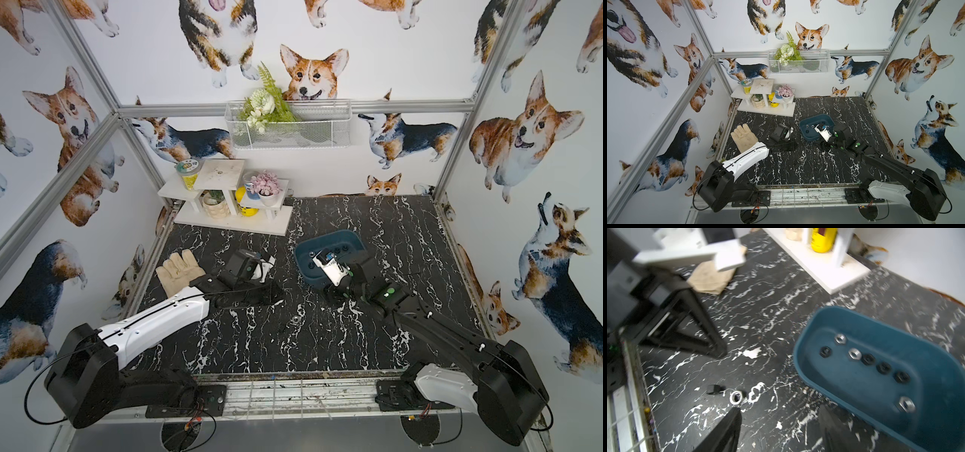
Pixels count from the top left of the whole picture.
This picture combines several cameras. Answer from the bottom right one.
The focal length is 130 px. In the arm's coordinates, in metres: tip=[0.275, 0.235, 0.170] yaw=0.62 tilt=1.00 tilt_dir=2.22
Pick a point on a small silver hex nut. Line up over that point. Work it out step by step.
Small silver hex nut: at (736, 397)
Going straight down, the gripper lands at: (784, 417)
Gap right in the picture ≈ -0.096 m
Gap up in the picture ≈ 0.031 m
Picture right, in the arm's axes = (cos(yaw), sin(yaw)) = (cos(0.62), sin(0.62)) = (0.814, 0.581)
Picture up, in the arm's axes = (-sin(yaw), cos(yaw)) = (-0.581, 0.814)
Move = gap right * picture right + gap up * picture up = -0.096 * (0.814, 0.581) + 0.031 * (-0.581, 0.814) = (-0.096, -0.031) m
Goal = tip + move = (0.275, 0.235) + (-0.096, -0.031) = (0.179, 0.204) m
Length of the move = sqrt((-0.096)^2 + (-0.031)^2) = 0.101 m
Lined up to begin with (within 0.02 m)? 0.101 >= 0.02, so no
